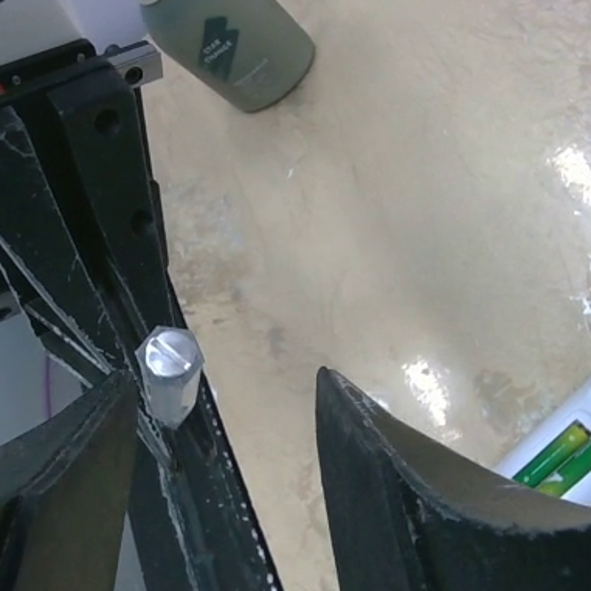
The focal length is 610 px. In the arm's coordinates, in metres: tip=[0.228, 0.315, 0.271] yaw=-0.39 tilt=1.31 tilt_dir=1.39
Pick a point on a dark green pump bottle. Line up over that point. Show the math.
Dark green pump bottle: at (225, 34)
Where the gripper would land: (223, 377)
Error right in the picture ≈ -0.121 m
Error up in the picture ≈ 0.300 m
Picture right, in the arm's axes = (cos(yaw), sin(yaw)) = (cos(-0.39), sin(-0.39)) = (0.925, -0.380)
Picture up, in the arm's axes = (-sin(yaw), cos(yaw)) = (0.380, 0.925)
Move = error right * picture right + error up * picture up = -0.121 * (0.925, -0.380) + 0.300 * (0.380, 0.925) = (0.002, 0.323) m
New position = tip + move = (0.228, 0.315) + (0.002, 0.323) = (0.230, 0.638) m
Length of the move = sqrt(0.002^2 + 0.323^2) = 0.323 m
Lined up before the move (within 0.02 m)? 0.323 >= 0.02, so no
